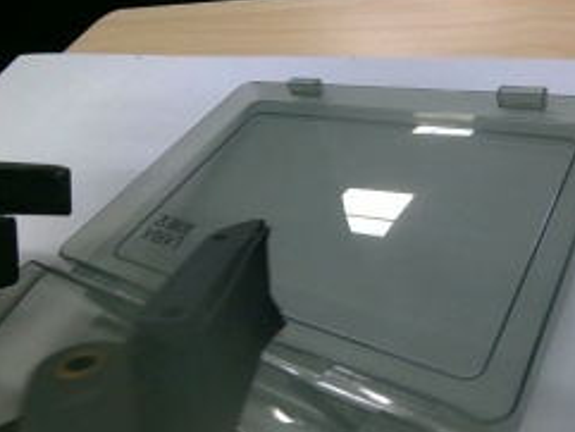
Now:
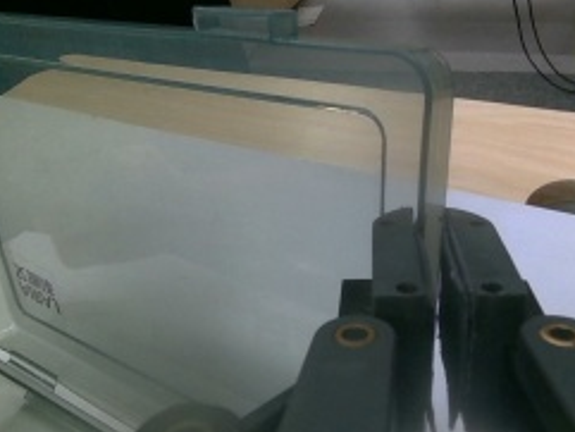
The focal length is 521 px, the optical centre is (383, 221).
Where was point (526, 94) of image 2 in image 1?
out of view
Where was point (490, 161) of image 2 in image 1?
[559, 33]
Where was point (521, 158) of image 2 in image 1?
out of view
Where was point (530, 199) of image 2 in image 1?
out of view
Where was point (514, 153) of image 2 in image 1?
out of view
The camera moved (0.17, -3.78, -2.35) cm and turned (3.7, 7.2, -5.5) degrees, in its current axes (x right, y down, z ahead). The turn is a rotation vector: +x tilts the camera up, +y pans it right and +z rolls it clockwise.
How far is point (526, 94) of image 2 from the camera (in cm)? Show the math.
Match in image 1: out of view, so can't triangulate
Estimated depth ≈ 142.1 cm
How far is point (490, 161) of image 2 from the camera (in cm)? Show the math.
Match in image 1: (559, 33)
Lens distortion: small
With the camera's turn undone = (559, 33) rotated by (-3.7, -7.2, 5.5) degrees = (501, 90)
Disparity in y = 90 - 161 = -71 px
Pixels from centre = 90 - 221 = -131 px
Depth = (focal length × move down - pixels from centre × move ahead) / disparity = (521 × (-3.78) - (-131) × (-2.35)) / (-71) = (-1969.38 - 307.85) / (-71) = -2277.23 / (-71) = 32.1 cm
